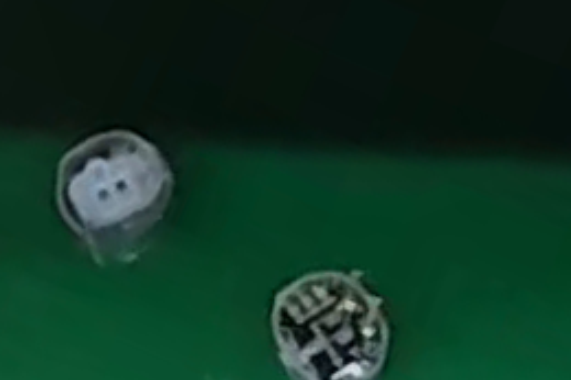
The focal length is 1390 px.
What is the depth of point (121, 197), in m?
0.361
